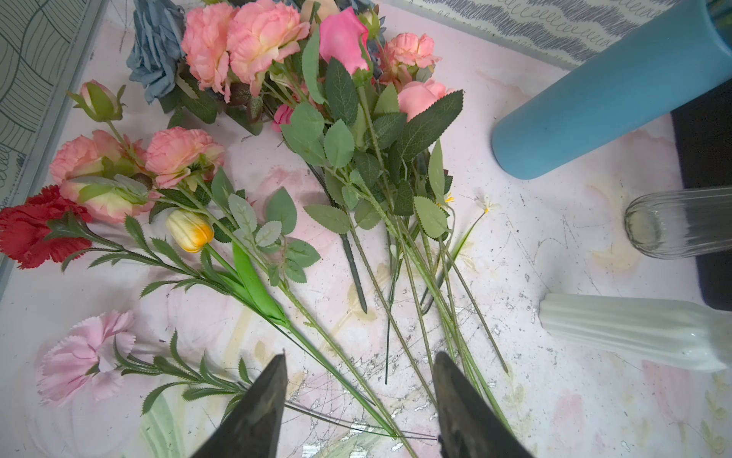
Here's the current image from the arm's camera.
left shift needed to align gripper with the pale pink carnation near <85, 350>?

yes

Which of the white ribbed vase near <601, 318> and the yellow bud near <191, 231> is closer to the fingertips of the robot arm?

the yellow bud

Can you tell how far the pale pink carnation near <85, 350> is from the camera?

0.208 m

